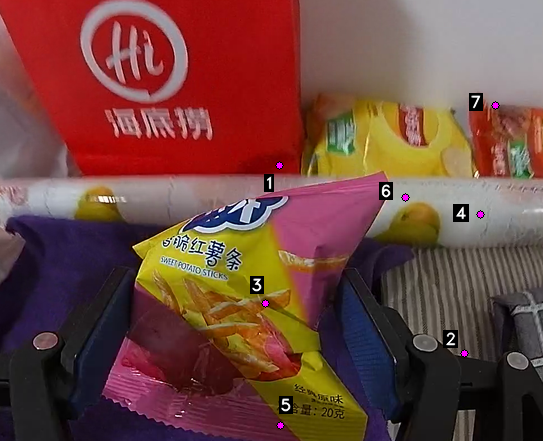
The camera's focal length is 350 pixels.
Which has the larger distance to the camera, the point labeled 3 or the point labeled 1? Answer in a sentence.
The point labeled 1 is the farther one.
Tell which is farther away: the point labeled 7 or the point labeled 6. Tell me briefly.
The point labeled 7.
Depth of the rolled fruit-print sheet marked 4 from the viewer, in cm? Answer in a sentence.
Its depth is about 23.1 cm.
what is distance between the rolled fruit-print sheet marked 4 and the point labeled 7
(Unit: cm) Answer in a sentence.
That's roughly 15.5 cm.
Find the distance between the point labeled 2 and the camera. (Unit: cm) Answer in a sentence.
I'd estimate 21.9 cm.
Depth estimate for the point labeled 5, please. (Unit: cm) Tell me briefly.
9.4 cm.
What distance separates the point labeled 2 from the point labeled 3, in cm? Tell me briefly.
Roughly 20.8 cm.
